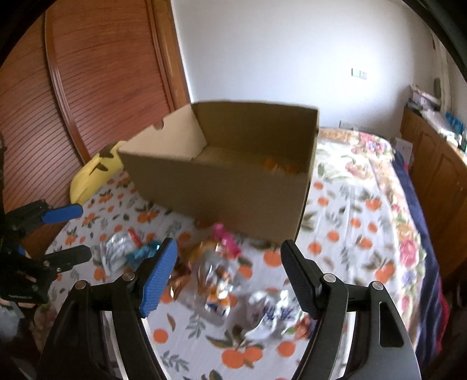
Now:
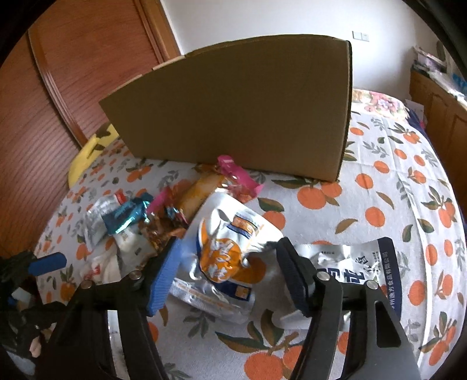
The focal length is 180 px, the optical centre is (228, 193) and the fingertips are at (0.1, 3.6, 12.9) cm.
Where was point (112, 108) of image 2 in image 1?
[129, 163]
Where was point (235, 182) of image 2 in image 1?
[224, 247]
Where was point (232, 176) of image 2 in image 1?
[222, 242]
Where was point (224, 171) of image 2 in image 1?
[216, 237]
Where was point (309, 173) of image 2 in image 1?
[274, 240]
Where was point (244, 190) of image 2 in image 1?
[229, 253]
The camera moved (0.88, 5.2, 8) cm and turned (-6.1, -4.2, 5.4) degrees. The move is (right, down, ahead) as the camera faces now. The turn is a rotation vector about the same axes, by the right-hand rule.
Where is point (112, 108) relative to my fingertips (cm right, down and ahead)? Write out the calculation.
In image 1: (129, 163)
Lens distortion: too large to triangulate
Depth by eye ≈ 18.7 cm
Right of the camera ≈ -15.9 cm
Down from the camera ≈ -11.7 cm
From the fingertips = (right, down, depth) - fingertips = (-15.9, -11.7, 18.7) - (0.1, 3.6, 12.9) = (-16.0, -15.3, 5.8) cm
Between the fingers? no
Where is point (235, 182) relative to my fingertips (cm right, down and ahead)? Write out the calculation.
In image 1: (224, 247)
Lens distortion: small
With the camera's turn undone = (224, 247) rotated by (6.1, 4.2, -5.4) degrees = (241, 226)
Disparity in y = 226 - 182 = 44 px
Pixels from centre = 226 - 193 = 33 px
Depth = (focal length * move down - pixels from centre * move ahead) / disparity = (180 * 5.2 - 33 * 8) / 44 = (936 - 264) / 44 = 672 / 44 = 15.3 cm
Right of the camera = (x - centre x) * depth / focal length = (235 - 228) * 15.3 / 180 = 0.6 cm
Down from the camera = (y - centre y) * depth / focal length = (182 - 193) * 15.3 / 180 = -0.9 cm
From the fingertips = (right, down, depth) - fingertips = (0.6, -0.9, 15.3) - (0.1, 3.6, 12.9) = (0.5, -4.5, 2.4) cm
Between the fingers? no
